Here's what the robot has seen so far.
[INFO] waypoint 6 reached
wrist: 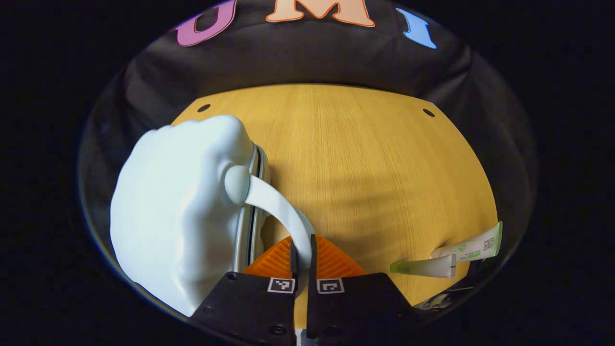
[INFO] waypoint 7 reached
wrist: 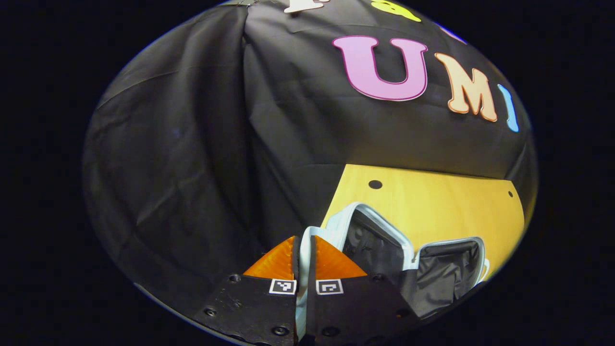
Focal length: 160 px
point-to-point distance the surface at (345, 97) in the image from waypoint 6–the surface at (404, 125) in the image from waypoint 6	19 cm
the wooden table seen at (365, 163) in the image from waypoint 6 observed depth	25 cm
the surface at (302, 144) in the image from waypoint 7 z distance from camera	67 cm
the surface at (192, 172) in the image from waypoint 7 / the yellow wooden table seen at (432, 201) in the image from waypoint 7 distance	79 cm
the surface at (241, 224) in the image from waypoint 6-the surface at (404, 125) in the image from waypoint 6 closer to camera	The surface at (241, 224) in the image from waypoint 6
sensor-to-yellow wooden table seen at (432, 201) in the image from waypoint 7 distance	40 cm
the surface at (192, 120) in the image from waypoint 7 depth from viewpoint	34 cm
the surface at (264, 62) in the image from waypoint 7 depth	45 cm
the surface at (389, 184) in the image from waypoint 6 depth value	23 cm
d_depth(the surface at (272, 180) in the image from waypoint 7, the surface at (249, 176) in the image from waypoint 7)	14 cm
